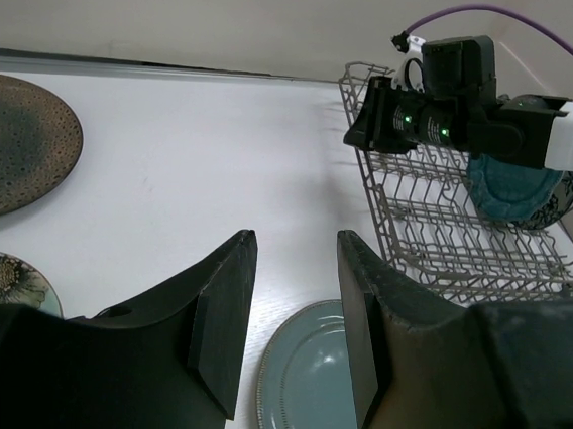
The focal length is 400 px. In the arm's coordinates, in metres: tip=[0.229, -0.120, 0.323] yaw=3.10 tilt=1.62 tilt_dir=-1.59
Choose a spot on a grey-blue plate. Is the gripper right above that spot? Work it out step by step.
Grey-blue plate: pixel (304, 386)
Going straight down, the gripper lands at: (199, 419)
Error right in the image ≈ 0.103 m
Error up in the image ≈ 0.038 m
Image right, in the arm's axes = (cos(yaw), sin(yaw)) = (cos(3.10), sin(3.10)) = (-0.999, 0.042)
Image up, in the arm's axes = (-sin(yaw), cos(yaw)) = (-0.042, -0.999)
Move = error right × image right + error up × image up = 0.103 × (-0.999, 0.042) + 0.038 × (-0.042, -0.999) = (-0.104, -0.034) m
Target = tip + move = (0.229, -0.120) + (-0.104, -0.034) = (0.125, -0.154) m
Length of the move = √((-0.104)² + (-0.034)²) = 0.109 m
Lined up (within 0.02 m)? 0.109 ≥ 0.02, so no
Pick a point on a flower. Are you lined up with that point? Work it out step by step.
Flower: pixel (12, 282)
Going straight down, the gripper lands at: (199, 419)
Error right in the image ≈ -0.200 m
Error up in the image ≈ 0.101 m
Image right, in the arm's axes = (cos(yaw), sin(yaw)) = (cos(3.10), sin(3.10)) = (-0.999, 0.042)
Image up, in the arm's axes = (-sin(yaw), cos(yaw)) = (-0.042, -0.999)
Move = error right × image right + error up × image up = -0.200 × (-0.999, 0.042) + 0.101 × (-0.042, -0.999) = (0.196, -0.109) m
Target = tip + move = (0.229, -0.120) + (0.196, -0.109) = (0.425, -0.229) m
Length of the move = √(0.196² + (-0.109)²) = 0.224 m
Lined up (within 0.02 m)? 0.224 ≥ 0.02, so no
